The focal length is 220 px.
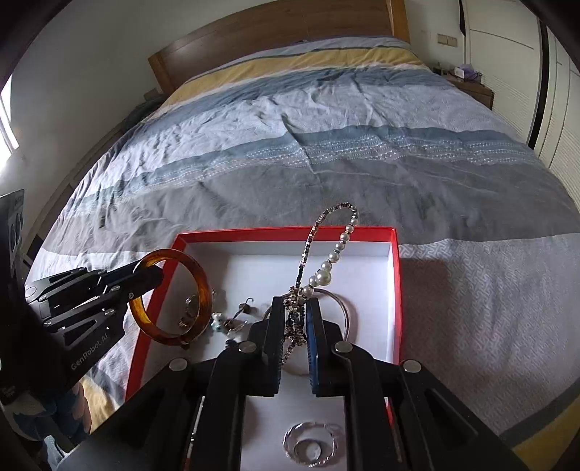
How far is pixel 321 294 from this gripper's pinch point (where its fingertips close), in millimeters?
49

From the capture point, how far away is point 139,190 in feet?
1.308

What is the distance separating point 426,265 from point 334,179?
14.9 centimetres

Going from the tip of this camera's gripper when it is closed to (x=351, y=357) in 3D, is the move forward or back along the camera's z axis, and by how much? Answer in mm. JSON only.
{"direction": "back", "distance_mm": 60}

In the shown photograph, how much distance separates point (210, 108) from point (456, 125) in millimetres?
754

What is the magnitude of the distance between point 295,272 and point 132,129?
1.414m

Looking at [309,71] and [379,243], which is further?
[309,71]

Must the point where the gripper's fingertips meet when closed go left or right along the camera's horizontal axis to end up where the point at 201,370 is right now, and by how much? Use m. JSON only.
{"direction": "left", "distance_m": 0.033}

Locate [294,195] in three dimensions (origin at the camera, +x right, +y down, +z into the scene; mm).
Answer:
(-1, -60, 256)

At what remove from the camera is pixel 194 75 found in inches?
45.80

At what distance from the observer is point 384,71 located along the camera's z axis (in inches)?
24.14

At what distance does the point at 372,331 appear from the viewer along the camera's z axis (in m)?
0.148

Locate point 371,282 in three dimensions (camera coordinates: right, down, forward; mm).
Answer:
(60, 28, 168)

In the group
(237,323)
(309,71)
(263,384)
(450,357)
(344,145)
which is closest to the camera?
(263,384)

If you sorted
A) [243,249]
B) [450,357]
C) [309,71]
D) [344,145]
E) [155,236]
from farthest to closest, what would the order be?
[309,71] → [344,145] → [155,236] → [243,249] → [450,357]

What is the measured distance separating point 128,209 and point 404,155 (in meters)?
0.499

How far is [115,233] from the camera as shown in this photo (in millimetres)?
320

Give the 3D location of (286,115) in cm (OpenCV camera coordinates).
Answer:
(-1.8, -28.8, 42.9)

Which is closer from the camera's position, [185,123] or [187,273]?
[187,273]

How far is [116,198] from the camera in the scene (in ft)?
1.396

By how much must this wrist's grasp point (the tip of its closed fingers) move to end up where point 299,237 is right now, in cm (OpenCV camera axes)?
(0.2, -4.4, 4.9)

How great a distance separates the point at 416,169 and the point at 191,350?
31.8 centimetres

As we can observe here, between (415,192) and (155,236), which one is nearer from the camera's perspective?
(415,192)

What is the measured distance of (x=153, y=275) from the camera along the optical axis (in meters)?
0.150

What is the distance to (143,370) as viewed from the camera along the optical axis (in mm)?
146

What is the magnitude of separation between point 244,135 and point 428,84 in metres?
0.593

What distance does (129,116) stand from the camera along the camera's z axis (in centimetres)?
126.2
